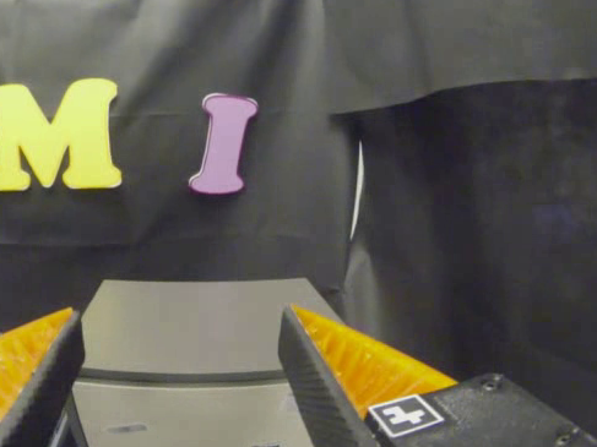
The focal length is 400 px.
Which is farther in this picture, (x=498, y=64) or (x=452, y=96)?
(x=452, y=96)

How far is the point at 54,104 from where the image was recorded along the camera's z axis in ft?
1.67

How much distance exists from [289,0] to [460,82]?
1.161ft

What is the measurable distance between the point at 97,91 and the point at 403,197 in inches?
23.58

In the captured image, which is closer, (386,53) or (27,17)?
(27,17)

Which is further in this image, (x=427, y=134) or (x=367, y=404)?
(x=427, y=134)

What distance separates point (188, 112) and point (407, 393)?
59.9cm

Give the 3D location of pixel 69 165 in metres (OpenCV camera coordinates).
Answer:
(-0.359, -0.097, 0.542)

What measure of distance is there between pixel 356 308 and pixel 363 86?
0.52 metres

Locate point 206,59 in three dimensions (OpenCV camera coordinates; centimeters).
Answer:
(-14.1, -30.8, 58.3)

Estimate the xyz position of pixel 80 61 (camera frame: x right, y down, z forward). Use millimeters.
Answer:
(-339, -293, 508)

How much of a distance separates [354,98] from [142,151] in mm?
399

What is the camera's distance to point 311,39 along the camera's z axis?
65.5 centimetres

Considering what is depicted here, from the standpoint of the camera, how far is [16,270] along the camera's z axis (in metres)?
0.56

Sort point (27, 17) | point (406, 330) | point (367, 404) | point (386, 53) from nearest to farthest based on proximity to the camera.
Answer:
point (367, 404) < point (27, 17) < point (386, 53) < point (406, 330)

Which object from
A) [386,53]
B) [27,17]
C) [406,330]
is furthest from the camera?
[406,330]

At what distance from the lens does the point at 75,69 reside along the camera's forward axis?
508 mm

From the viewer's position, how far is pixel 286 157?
68.5cm

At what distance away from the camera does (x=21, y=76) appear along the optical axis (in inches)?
18.65

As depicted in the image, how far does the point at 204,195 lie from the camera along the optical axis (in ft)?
2.12

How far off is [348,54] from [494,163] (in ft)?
1.17

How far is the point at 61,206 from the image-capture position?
561 mm

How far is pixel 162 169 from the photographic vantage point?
60.6cm
